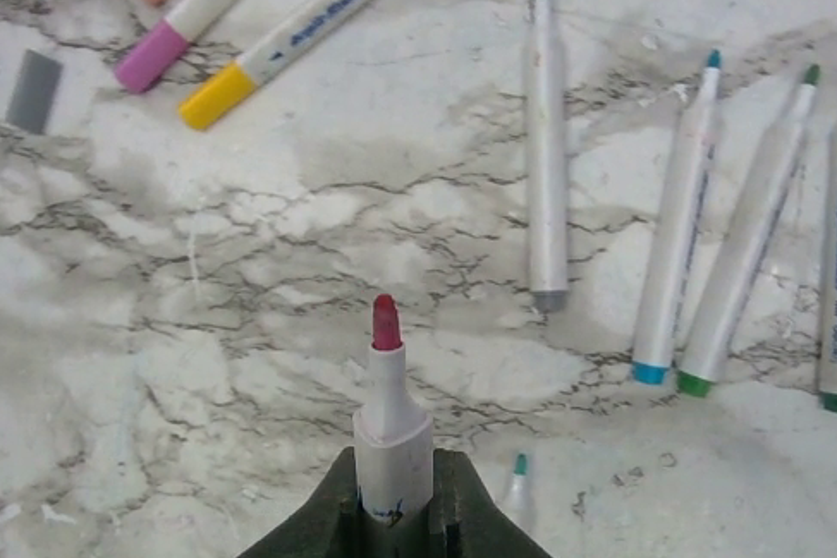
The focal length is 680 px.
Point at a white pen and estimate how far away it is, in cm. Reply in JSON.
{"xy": [774, 165], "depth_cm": 21.7}
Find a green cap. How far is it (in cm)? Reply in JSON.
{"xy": [691, 385], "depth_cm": 23.1}
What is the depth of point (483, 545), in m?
0.09
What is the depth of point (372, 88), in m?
0.25
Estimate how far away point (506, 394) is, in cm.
25.2
